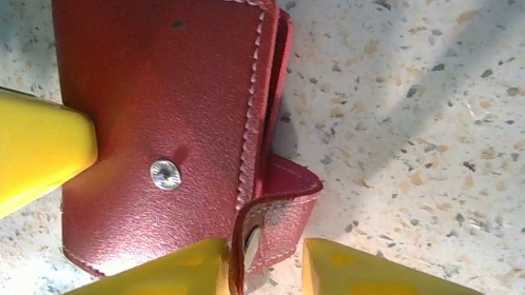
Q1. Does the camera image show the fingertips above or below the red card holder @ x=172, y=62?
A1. below

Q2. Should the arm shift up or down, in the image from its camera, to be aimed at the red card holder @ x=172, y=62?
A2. up

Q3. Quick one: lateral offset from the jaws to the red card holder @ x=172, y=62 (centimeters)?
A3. left 2.4 centimetres

